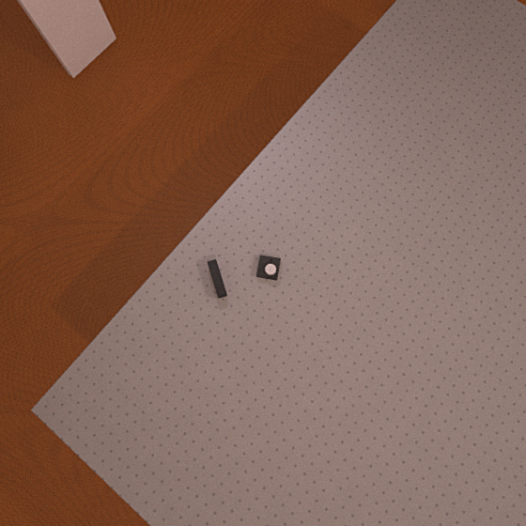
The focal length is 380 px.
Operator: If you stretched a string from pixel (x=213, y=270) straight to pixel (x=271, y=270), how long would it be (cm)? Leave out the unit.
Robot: 15.5
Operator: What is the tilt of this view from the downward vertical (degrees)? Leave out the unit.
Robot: 13
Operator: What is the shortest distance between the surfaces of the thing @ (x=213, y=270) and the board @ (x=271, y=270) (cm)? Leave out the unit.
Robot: 9.0
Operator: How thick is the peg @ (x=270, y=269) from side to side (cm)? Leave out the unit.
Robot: 2.9
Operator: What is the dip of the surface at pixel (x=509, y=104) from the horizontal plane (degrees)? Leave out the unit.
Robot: 0
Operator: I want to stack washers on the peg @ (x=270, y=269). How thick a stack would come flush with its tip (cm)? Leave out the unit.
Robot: 1.5
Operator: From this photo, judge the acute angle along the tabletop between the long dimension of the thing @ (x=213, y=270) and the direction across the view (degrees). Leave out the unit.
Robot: 72
